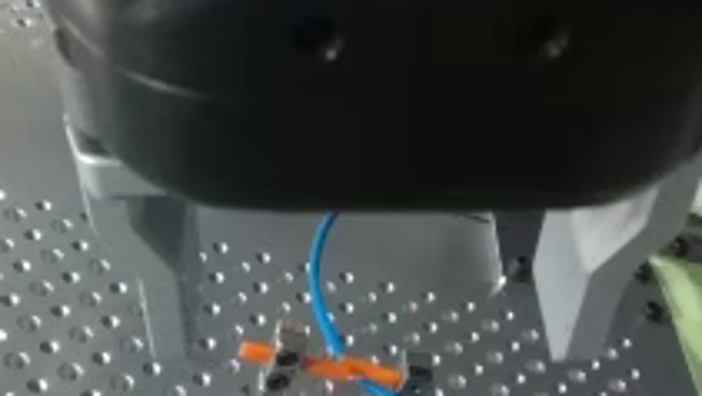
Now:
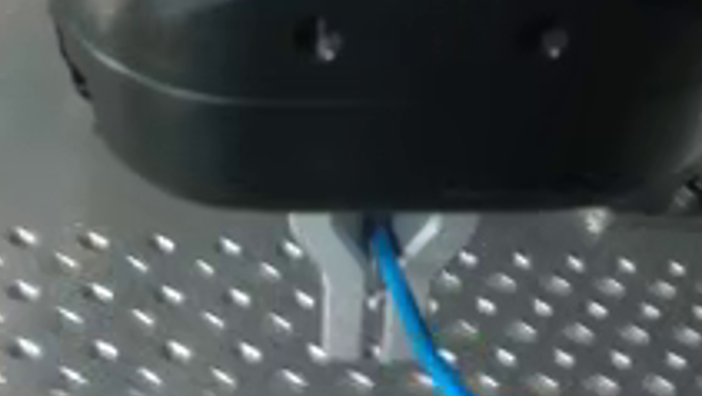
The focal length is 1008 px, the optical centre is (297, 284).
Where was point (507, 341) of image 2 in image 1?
[398, 341]
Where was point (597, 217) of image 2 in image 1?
[502, 282]
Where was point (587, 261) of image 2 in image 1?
[479, 307]
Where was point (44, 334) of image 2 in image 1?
[86, 271]
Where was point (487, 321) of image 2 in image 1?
[389, 326]
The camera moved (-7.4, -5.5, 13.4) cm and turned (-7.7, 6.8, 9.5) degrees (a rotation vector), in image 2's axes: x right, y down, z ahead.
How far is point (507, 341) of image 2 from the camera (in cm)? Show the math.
Same point in image 1: (398, 341)
Lens distortion: small
With the camera's turn undone = (398, 341) rotated by (7.7, -6.8, -9.5) degrees = (275, 198)
Disparity in x = 275 - 507 = -232 px
Pixels from centre = 275 - 297 = -22 px
Depth = (focal length · move right - pixels from centre · move ahead) / disparity = (1008 · (-7.4) - (-22) · 13.4) / (-232) = (-7459.2 - (-294.8)) / (-232) = -7164.4 / (-232) = 30.9 cm
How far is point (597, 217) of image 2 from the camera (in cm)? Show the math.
Same point in image 1: (502, 282)
Lens distortion: small
With the camera's turn undone = (502, 282) rotated by (7.7, -6.8, -9.5) degrees = (367, 123)
Disparity in x = 367 - 597 = -230 px
Pixels from centre = 367 - 297 = 70 px
Depth = (focal length · move right - pixels from centre · move ahead) / disparity = (1008 · (-7.4) - 70 · 13.4) / (-230) = (-7459.2 - 938) / (-230) = -8397.2 / (-230) = 36.5 cm
